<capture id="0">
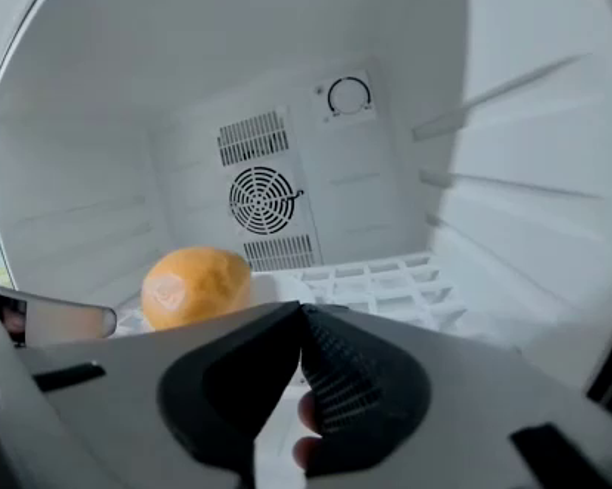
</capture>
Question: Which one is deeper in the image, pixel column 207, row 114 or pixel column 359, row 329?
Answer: Pixel column 207, row 114.

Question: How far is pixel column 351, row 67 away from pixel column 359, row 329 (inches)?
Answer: 9.4 inches.

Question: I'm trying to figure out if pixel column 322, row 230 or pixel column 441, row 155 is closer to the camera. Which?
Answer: Pixel column 441, row 155.

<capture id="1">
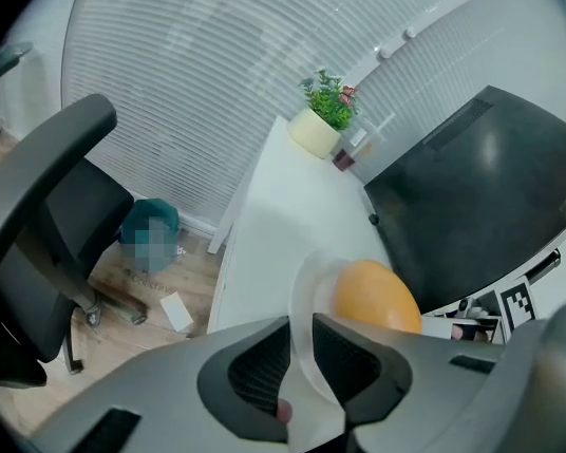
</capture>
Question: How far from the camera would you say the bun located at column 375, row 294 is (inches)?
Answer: 4.0 inches.

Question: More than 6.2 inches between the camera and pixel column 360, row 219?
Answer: Yep.

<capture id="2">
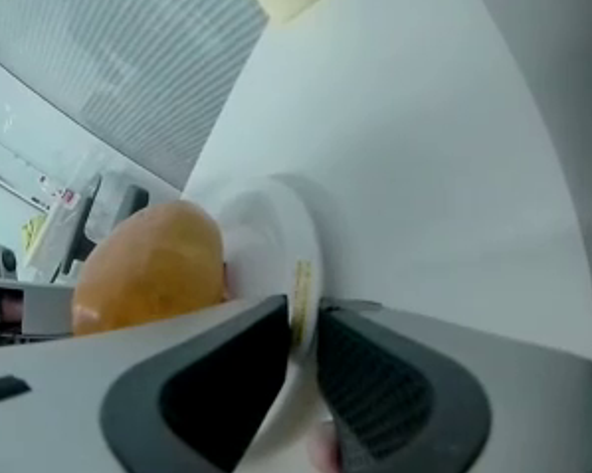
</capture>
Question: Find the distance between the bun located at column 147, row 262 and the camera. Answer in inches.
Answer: 5.1 inches.

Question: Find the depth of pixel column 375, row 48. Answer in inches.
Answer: 6.8 inches.

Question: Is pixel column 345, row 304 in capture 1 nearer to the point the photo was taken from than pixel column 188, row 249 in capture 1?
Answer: Yep.

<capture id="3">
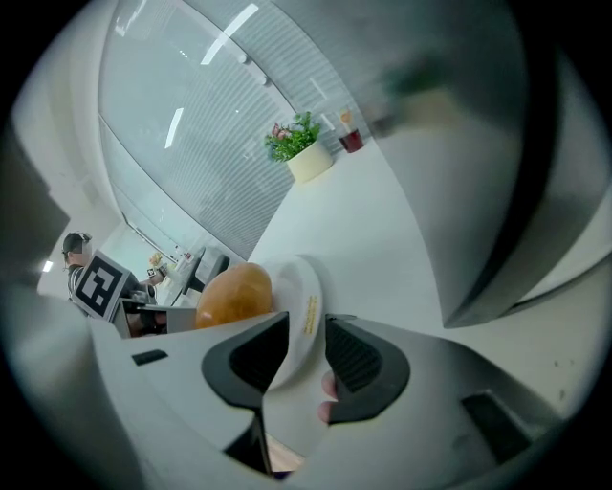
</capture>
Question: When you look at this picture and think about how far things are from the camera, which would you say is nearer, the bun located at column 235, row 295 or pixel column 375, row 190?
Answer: The bun located at column 235, row 295.

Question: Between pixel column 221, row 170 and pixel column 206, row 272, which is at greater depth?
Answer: Pixel column 206, row 272.

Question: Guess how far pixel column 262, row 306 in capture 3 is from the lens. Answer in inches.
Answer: 5.2 inches.

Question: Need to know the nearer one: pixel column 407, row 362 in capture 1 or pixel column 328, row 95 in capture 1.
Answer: Pixel column 407, row 362 in capture 1.

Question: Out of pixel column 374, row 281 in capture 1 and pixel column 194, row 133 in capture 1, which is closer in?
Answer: Pixel column 374, row 281 in capture 1.

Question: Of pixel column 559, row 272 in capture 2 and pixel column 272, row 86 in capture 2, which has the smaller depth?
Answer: Pixel column 559, row 272 in capture 2.

